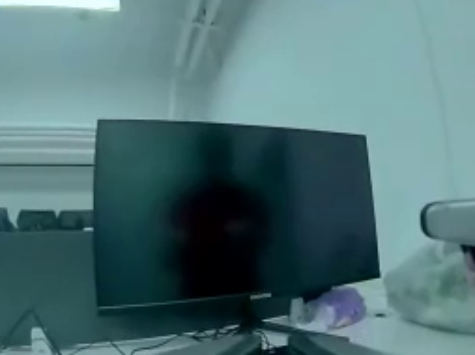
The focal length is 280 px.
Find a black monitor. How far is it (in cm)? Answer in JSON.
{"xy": [206, 210], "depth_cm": 54.1}
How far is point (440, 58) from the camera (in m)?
0.707
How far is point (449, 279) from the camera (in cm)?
48.2
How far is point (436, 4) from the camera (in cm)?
69.3
